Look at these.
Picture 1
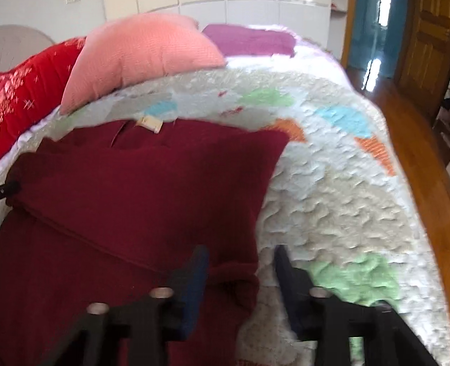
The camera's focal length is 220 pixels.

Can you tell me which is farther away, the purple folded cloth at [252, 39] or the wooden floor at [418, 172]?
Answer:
Probably the wooden floor.
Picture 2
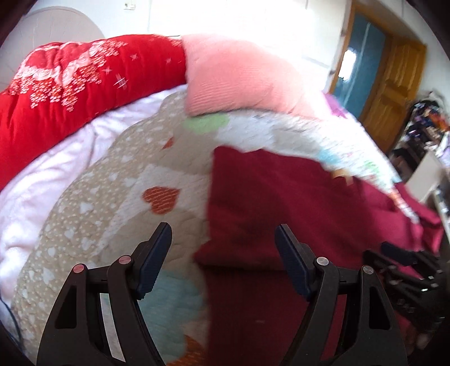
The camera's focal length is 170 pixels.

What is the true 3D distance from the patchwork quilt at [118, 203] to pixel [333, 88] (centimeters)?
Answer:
The distance is about 288 cm.
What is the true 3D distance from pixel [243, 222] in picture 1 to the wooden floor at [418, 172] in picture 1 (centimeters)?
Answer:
Best guess: 141 cm.
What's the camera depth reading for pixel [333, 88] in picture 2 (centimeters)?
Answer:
The camera is 190 cm from pixel [333, 88] in picture 2.
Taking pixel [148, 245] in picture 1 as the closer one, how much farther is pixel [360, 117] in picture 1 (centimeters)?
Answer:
About 13 cm.
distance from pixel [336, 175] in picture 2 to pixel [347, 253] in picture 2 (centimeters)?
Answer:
About 14 cm, straight-line.
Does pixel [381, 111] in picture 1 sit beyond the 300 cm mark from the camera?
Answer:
no
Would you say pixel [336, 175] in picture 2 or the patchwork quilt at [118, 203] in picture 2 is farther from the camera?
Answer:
That would be pixel [336, 175] in picture 2.
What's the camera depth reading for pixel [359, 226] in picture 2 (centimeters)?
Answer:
Pixel [359, 226] in picture 2 sits about 18 cm away.
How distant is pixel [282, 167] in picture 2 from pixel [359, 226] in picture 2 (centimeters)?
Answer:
About 15 cm.
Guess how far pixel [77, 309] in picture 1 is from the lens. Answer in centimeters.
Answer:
Pixel [77, 309] in picture 1 sits about 13 cm away.
